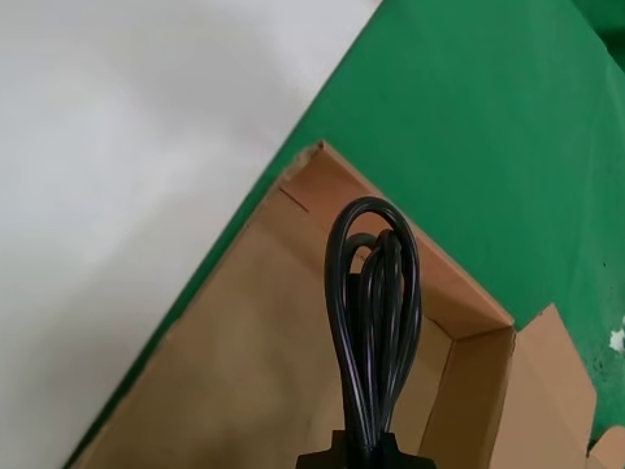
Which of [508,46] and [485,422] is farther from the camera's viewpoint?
[508,46]

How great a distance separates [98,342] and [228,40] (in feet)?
0.66

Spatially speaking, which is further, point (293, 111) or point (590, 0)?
point (590, 0)

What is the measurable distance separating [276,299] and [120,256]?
0.09m

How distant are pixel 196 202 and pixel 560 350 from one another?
0.28 metres

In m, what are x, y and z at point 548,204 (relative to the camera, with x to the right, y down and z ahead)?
(0.235, -0.030, 0.496)

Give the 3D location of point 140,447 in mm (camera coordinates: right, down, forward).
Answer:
(-78, 97, 229)

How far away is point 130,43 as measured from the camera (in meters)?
0.29

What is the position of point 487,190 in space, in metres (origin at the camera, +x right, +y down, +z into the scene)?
(0.155, -0.039, 0.444)

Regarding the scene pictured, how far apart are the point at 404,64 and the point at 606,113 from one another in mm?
362

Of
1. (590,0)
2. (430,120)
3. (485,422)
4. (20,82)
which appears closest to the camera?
(20,82)

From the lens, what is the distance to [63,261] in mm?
235

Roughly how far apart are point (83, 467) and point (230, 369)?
0.262 ft

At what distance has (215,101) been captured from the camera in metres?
0.31

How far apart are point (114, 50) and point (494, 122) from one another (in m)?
0.35

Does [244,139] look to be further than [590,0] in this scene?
No

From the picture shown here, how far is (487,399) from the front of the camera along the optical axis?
30.6 cm

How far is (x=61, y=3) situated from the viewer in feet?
0.90

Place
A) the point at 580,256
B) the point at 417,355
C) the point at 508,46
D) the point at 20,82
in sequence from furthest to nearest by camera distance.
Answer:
the point at 508,46, the point at 580,256, the point at 417,355, the point at 20,82

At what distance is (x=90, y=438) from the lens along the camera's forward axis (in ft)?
0.71

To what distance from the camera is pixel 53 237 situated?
0.24m

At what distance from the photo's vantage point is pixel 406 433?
0.32 m

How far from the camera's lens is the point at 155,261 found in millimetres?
259
